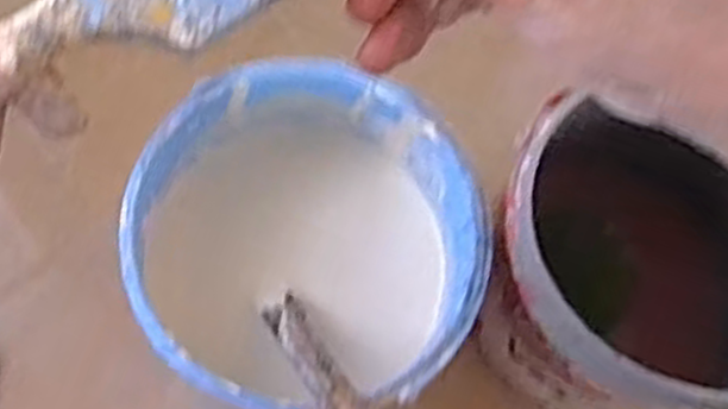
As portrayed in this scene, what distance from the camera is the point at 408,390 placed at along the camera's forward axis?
0.456m

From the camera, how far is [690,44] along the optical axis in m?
0.267

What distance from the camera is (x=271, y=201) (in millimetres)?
545

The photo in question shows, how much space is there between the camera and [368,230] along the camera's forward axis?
554 mm

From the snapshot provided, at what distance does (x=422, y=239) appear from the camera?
554 mm

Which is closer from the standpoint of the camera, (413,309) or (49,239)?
(413,309)

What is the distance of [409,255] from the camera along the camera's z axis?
554 millimetres

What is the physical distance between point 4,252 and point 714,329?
454mm

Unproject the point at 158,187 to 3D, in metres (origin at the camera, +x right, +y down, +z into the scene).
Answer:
(-0.116, -0.009, 0.517)

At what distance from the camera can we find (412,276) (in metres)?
0.553

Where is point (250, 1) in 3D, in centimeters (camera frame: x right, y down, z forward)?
(-3.5, -6.2, 27.8)

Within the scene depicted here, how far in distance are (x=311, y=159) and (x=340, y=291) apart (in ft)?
0.257

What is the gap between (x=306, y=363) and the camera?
1.545 feet

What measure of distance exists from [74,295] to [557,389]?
1.029 feet

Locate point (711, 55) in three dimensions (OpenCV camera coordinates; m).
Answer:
(0.092, -0.041, 0.266)

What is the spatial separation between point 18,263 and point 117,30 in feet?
1.329

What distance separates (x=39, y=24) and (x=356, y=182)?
0.306m

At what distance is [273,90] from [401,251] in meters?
0.121

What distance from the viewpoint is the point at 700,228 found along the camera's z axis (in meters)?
0.588
